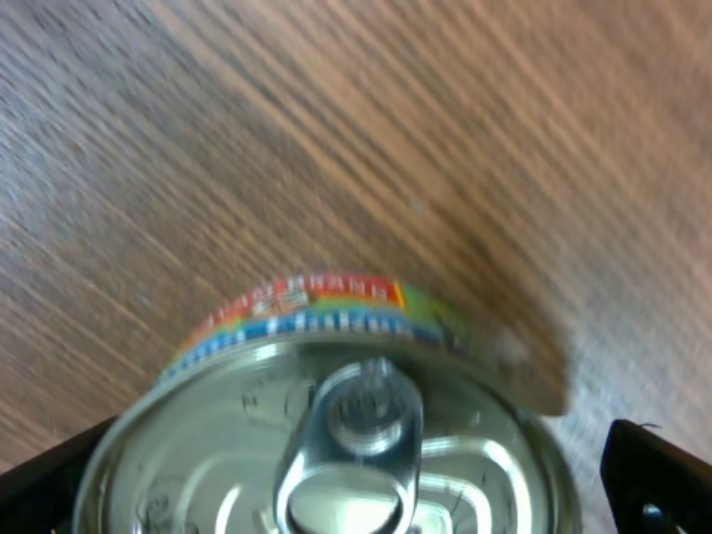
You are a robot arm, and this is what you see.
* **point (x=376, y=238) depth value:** 93 millimeters.
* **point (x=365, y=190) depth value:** 90 millimeters.
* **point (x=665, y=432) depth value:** 107 millimeters.
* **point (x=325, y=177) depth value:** 90 millimeters.
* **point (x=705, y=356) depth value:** 102 millimeters.
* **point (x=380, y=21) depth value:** 83 millimeters.
